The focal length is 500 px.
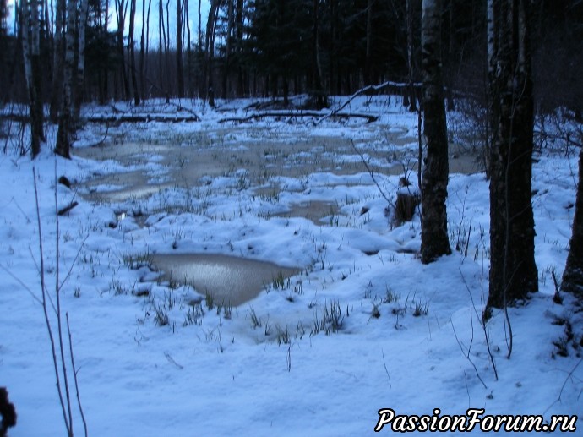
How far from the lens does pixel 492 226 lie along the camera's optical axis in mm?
3430

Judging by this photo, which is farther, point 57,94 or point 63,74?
point 57,94

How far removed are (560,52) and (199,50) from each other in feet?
104

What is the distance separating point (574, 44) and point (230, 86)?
3414 centimetres

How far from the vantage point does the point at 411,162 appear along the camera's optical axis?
12.9 metres

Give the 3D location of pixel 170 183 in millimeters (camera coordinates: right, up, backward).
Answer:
(-2756, 788, -11273)

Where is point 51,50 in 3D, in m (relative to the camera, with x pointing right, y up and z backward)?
(-15.88, 11.15, -32.88)

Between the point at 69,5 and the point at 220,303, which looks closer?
the point at 220,303

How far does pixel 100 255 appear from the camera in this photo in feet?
20.7

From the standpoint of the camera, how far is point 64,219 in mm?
8117

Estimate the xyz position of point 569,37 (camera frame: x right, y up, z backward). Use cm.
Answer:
(956, 621, -1703)

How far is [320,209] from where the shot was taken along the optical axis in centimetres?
887

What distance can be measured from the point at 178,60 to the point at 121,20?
6.26m

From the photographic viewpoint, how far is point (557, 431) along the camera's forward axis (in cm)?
255

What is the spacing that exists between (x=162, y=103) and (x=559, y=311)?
3614 cm

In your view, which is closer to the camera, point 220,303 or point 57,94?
point 220,303

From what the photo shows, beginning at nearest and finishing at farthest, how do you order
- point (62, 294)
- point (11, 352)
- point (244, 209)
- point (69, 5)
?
point (11, 352), point (62, 294), point (244, 209), point (69, 5)

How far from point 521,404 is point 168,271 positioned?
4263 millimetres

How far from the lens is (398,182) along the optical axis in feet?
31.9

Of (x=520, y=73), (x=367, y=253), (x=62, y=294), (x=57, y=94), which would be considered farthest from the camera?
(x=57, y=94)

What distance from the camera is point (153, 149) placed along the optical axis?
17.0 metres

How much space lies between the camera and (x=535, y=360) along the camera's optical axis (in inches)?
118

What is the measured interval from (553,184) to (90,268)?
24.8 ft
